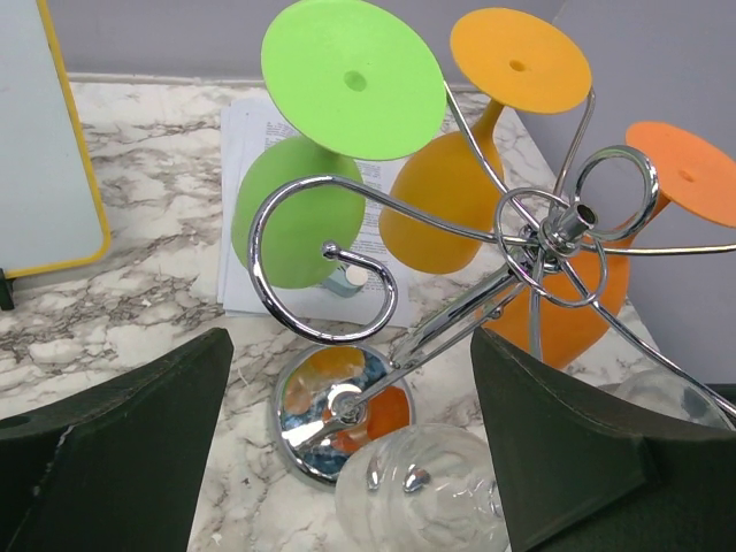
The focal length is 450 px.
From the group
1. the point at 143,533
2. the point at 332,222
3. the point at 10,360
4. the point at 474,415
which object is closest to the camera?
the point at 143,533

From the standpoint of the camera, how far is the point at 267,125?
59.7cm

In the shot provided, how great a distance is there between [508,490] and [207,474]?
13.61 inches

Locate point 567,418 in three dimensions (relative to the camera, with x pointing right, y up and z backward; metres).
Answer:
(0.034, -0.024, -0.079)

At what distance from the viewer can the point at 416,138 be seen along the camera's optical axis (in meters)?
0.168

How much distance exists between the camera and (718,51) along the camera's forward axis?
560 mm

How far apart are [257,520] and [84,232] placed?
295 millimetres

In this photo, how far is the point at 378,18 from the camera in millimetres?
181

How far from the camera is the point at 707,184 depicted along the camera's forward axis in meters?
0.223

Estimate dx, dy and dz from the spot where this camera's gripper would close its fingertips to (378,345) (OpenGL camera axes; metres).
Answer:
(0.014, -0.052, -0.349)

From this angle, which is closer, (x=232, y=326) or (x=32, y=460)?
(x=32, y=460)

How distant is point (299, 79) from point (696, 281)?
671mm

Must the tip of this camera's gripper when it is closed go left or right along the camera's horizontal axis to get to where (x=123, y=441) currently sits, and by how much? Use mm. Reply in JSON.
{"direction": "left", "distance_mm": 40}

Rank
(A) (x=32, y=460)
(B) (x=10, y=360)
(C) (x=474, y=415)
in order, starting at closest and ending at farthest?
(A) (x=32, y=460), (B) (x=10, y=360), (C) (x=474, y=415)

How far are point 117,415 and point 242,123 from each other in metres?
0.566

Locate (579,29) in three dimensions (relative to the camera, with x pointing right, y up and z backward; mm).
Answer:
(333, 405, -716)

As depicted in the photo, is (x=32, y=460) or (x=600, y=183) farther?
(x=600, y=183)

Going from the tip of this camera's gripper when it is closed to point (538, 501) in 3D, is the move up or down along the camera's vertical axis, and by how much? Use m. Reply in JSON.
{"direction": "down", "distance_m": 0.027}

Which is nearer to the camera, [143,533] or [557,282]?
[143,533]

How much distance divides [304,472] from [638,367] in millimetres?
480

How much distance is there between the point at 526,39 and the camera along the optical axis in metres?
0.231

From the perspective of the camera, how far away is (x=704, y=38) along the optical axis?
22.45 inches

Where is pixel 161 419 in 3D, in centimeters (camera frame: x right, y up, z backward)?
(-4.7, -3.1, -9.9)

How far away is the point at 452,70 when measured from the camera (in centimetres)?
76.7

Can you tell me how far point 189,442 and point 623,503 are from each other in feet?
0.318

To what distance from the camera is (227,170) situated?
0.539 m

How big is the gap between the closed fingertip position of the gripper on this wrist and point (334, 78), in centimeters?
9.6
